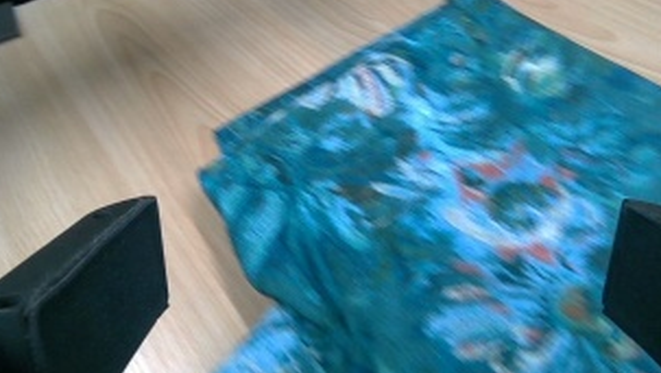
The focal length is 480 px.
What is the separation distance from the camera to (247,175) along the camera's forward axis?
20.6 cm

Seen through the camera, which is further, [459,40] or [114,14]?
[114,14]

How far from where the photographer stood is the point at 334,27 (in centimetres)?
29.8

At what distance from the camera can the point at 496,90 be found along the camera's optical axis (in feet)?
0.77

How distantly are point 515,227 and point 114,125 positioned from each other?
21.1cm

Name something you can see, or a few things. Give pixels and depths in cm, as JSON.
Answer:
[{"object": "cloth", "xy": [489, 223], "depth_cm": 19.6}]

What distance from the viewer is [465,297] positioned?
0.595ft

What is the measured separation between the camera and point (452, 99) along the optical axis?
0.23m

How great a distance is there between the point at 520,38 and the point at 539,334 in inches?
6.46

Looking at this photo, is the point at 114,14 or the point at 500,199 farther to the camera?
the point at 114,14

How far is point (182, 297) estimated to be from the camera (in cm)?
19.6

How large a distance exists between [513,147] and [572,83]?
0.06 metres

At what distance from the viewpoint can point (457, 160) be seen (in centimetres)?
21.0

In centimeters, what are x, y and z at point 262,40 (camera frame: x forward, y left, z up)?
(29.5, 4.2, 9.1)

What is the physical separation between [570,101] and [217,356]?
0.666ft

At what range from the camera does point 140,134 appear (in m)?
0.25

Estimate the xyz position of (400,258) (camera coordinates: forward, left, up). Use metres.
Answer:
(0.193, -0.029, -0.029)

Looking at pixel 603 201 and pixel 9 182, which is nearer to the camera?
pixel 603 201
